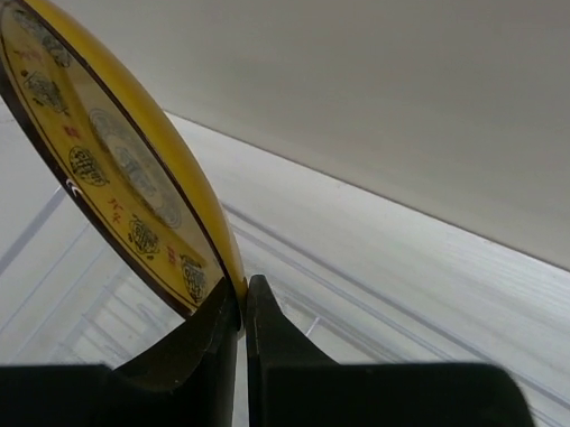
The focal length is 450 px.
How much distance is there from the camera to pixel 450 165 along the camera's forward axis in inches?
11.92

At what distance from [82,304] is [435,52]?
349 mm

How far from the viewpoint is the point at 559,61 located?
0.196 m

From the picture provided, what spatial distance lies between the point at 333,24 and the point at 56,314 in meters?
0.341

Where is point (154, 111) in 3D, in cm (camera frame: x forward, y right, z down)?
(11.0, -3.3, -2.5)

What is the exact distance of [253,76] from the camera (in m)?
0.332

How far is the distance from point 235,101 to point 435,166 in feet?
0.568

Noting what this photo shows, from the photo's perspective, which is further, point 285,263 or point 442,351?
point 285,263

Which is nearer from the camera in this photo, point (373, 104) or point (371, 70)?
point (371, 70)

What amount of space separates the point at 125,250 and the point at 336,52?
0.539 feet

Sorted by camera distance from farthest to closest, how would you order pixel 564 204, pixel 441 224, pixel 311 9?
pixel 441 224 > pixel 564 204 > pixel 311 9

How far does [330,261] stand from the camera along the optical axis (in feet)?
1.216

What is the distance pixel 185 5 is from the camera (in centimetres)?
29.8

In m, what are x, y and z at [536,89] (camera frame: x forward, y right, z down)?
(0.215, 0.118, -0.058)

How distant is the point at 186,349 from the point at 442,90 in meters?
0.215

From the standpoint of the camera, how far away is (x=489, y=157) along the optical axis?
275 mm

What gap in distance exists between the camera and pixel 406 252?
0.363 m

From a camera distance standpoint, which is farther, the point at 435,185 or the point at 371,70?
the point at 435,185

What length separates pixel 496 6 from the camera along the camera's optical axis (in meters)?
0.189

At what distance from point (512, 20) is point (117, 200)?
0.607 ft

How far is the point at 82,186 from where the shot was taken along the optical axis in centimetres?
19.4

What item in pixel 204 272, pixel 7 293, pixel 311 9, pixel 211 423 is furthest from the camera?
pixel 7 293

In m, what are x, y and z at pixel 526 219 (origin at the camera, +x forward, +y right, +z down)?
(0.309, 0.164, 0.004)
